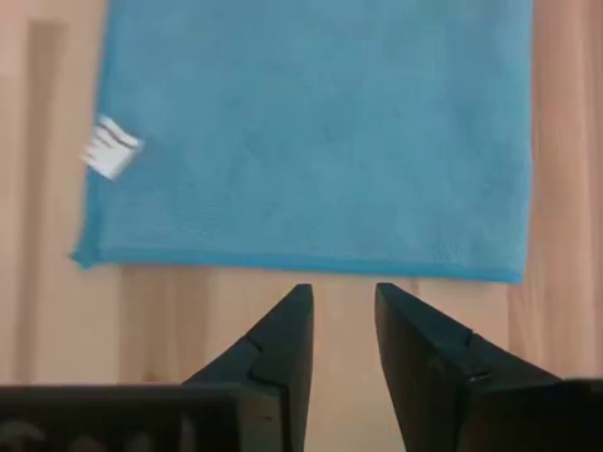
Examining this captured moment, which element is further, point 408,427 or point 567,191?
point 567,191

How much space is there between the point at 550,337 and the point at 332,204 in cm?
12.1

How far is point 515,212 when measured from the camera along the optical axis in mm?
192

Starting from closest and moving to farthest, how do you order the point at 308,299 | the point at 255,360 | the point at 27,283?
the point at 255,360 < the point at 308,299 < the point at 27,283

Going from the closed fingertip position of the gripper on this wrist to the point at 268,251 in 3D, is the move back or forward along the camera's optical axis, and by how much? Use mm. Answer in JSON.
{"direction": "forward", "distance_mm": 71}

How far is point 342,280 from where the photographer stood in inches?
7.24

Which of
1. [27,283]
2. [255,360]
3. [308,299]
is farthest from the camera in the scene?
[27,283]

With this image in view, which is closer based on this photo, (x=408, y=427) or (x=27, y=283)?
(x=408, y=427)

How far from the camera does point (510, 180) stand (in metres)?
0.192

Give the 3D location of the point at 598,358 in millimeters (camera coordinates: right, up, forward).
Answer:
(141, -63, 191)

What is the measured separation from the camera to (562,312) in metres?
0.191

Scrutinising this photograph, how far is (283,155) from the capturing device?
183 millimetres

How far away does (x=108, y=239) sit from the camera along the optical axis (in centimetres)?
17.7

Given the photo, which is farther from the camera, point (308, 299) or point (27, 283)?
point (27, 283)

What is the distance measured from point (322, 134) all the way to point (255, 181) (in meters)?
0.037

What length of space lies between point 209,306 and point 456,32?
0.566 feet

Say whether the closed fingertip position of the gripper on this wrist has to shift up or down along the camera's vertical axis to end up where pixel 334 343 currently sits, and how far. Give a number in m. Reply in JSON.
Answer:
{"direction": "down", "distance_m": 0.033}

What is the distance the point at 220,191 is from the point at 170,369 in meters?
0.080

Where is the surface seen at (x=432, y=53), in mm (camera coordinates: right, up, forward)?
(62, 82, 192)

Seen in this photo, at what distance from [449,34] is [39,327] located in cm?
22.7

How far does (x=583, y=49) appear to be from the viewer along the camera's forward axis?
202mm

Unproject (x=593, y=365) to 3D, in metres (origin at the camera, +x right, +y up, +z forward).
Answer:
(0.139, -0.067, 0.191)

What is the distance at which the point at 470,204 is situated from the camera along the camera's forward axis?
190 millimetres

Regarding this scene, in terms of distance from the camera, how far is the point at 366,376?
0.596 ft

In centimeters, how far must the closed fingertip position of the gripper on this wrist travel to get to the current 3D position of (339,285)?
7.5

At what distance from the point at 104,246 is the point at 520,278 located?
0.620 feet

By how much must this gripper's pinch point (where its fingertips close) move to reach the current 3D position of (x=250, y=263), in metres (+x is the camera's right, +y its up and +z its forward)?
(-0.034, 0.003, 0.071)
